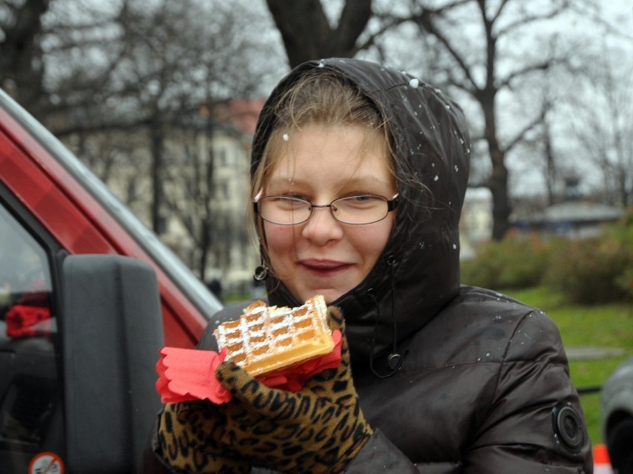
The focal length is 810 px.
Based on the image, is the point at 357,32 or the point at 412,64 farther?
the point at 412,64

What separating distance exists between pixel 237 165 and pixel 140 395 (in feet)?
97.2

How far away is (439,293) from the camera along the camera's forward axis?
1.53 m

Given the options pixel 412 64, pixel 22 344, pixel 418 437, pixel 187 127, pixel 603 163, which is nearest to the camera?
pixel 418 437

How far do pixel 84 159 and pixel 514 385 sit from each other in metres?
15.7

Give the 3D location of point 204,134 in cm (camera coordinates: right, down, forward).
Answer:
(-288, -266, 2096)

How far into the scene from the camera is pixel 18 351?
5.43 feet

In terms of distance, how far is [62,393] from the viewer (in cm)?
155

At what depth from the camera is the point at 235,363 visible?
115 cm

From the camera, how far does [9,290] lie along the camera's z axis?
1704mm

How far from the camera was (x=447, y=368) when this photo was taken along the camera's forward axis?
145 cm

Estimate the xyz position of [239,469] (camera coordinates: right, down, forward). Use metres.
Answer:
(-0.13, 0.38, 1.32)

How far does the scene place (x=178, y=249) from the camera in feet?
119

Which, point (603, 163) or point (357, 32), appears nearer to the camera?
point (357, 32)

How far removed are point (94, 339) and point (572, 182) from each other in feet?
110

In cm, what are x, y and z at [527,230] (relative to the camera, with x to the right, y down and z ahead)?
(898, -27, 3448)

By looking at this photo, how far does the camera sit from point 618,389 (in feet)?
15.9

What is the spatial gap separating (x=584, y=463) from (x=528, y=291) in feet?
73.3

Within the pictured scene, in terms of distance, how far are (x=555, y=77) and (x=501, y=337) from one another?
22.7 meters

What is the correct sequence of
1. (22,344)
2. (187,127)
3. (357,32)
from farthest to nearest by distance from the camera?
1. (187,127)
2. (357,32)
3. (22,344)

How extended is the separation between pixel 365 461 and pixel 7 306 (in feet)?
2.87

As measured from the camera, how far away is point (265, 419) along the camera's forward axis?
1.19 meters

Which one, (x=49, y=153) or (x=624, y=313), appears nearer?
(x=49, y=153)
